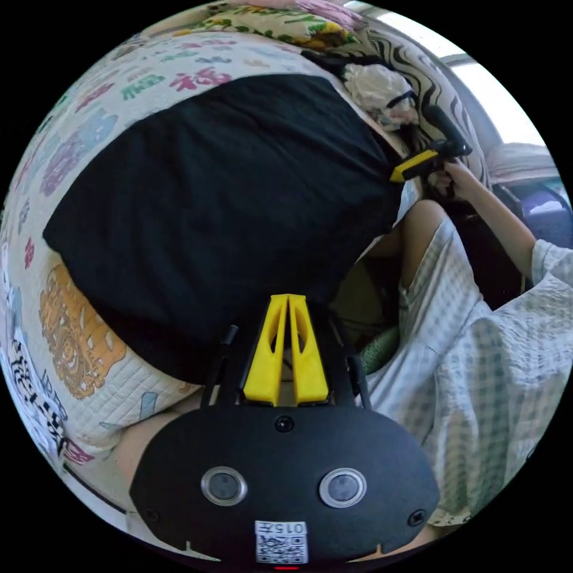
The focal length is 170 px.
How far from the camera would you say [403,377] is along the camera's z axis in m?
0.19

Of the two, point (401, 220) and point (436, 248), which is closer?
point (436, 248)

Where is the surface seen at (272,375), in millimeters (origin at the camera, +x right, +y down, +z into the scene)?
(-7, 37, 69)

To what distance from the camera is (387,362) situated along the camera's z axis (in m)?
0.26

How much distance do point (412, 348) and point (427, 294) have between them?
11.5 cm

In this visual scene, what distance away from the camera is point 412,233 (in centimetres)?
35.4

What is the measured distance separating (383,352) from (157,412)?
0.38m

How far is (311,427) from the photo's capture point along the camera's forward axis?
4.4 centimetres

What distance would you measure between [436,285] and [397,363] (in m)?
0.17

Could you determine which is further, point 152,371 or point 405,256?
point 405,256

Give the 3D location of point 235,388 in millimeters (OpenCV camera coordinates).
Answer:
(-22, 40, 62)

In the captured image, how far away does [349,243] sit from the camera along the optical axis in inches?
9.01

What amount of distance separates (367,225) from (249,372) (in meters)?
0.26

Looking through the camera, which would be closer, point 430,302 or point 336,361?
point 336,361

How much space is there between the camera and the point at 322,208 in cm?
20.1

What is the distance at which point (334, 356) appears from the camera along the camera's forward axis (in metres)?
0.08

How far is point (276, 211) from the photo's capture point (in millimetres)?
174
